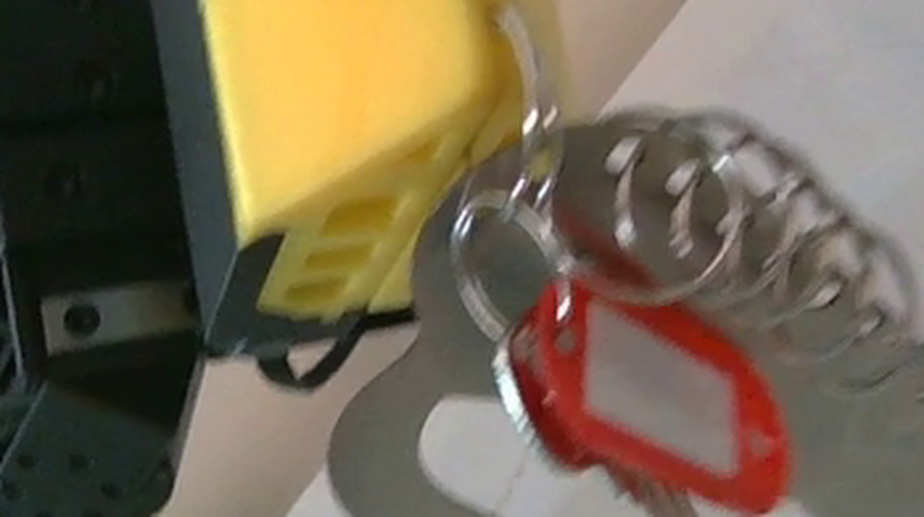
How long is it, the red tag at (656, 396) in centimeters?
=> 3.2 centimetres
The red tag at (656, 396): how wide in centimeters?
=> 2.1 centimetres
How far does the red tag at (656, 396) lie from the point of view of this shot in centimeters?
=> 12.4 centimetres
